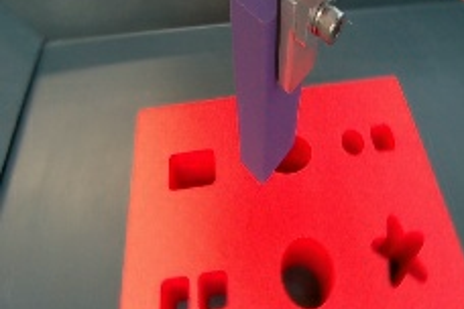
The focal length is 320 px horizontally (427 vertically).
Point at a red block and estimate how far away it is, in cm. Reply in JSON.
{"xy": [351, 259], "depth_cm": 21.2}
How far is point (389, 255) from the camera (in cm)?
24.3
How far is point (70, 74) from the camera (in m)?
0.35
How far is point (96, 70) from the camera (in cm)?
35.1
